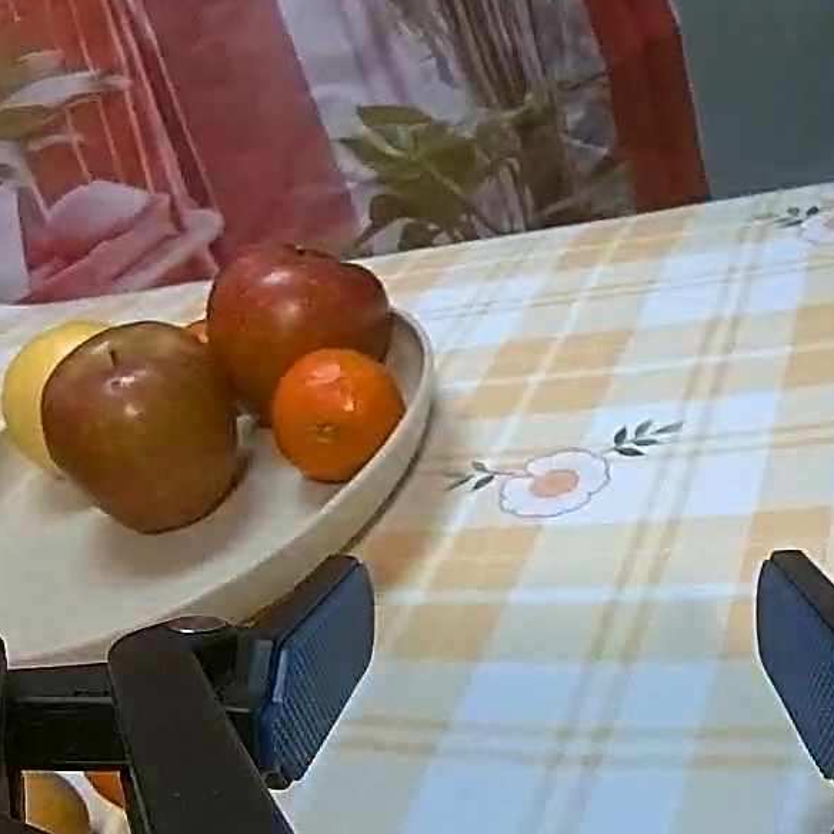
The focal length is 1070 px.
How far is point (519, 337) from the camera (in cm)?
38.0
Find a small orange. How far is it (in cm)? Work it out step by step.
Pixel: (340, 406)
Edge pixels: (285, 458), (380, 363)
Apparent span = √((380 - 285)² + (458 - 363)²) = 134 px
True span ≈ 4.0 cm
Distance = focal length · true span / apparent span = 1070 · 4.0 / 134 = 31.9 cm
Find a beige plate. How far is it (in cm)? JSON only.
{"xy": [7, 553], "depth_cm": 33.3}
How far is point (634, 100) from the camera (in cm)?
104.1
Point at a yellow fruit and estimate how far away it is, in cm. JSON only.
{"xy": [14, 386], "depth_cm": 34.6}
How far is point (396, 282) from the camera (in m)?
0.469
